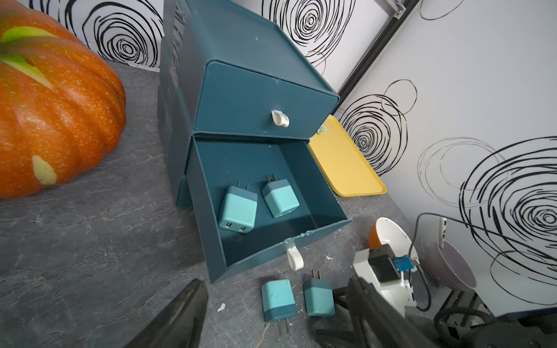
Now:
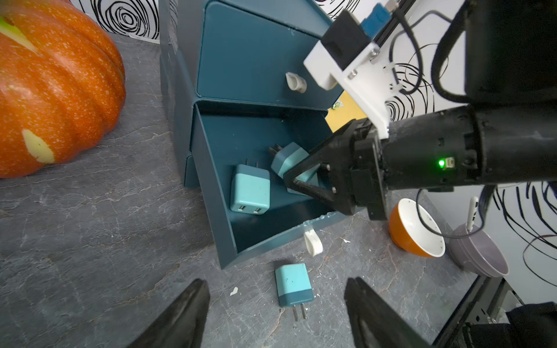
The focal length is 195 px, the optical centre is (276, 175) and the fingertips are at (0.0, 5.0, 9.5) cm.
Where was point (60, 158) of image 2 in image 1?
[61, 180]
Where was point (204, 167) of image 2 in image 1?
[197, 189]
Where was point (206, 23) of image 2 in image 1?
[206, 76]
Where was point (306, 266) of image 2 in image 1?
[291, 282]
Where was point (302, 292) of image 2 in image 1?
[286, 307]
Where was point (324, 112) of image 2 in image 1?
[306, 140]
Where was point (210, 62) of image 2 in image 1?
[207, 104]
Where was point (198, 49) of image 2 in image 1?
[198, 94]
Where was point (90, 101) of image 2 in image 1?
[95, 129]
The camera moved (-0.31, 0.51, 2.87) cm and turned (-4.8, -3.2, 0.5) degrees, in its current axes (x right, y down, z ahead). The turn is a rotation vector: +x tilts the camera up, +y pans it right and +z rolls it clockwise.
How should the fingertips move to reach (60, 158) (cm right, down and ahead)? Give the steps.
Match in image 1: (61, 180)
Lens distortion: small
Corrected for the turn = (61, 180) rotated by (4.8, 3.2, -0.5) degrees = (84, 166)
Shift in x = 84 - 60 = 24 px
Pixels from centre = 84 - 276 = -192 px
Depth = (focal length · move right - pixels from centre · move ahead) / shift = (195 · (-0.31) - (-192) · 2.87) / 24 = (-60.45 - (-551.04)) / 24 = 490.59 / 24 = 20.4 cm
Right of the camera = (x - centre x) · depth / focal length = (60 - 276) · 20.4 / 195 = -22.6 cm
Down from the camera = (y - centre y) · depth / focal length = (158 - 175) · 20.4 / 195 = -1.8 cm
Offset = (right, down, depth) - fingertips = (-22.6, -1.8, 20.4) - (0.0, 5.0, 9.5) = (-22.6, -6.8, 10.9) cm
Between the fingers? no
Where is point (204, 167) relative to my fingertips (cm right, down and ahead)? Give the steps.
Match in image 1: (197, 189)
Lens distortion: small
Corrected for the turn = (197, 189) rotated by (4.8, 3.2, -0.5) degrees = (210, 173)
Shift in x = 210 - 204 = 6 px, too small to triangulate
Depth ≈ 18.8 cm
Right of the camera = (x - centre x) · depth / focal length = (204 - 276) · 18.8 / 195 = -6.9 cm
Down from the camera = (y - centre y) · depth / focal length = (167 - 175) · 18.8 / 195 = -0.8 cm
Offset = (right, down, depth) - fingertips = (-6.9, -0.8, 18.8) - (0.0, 5.0, 9.5) = (-6.9, -5.8, 9.3) cm
Between the fingers? no
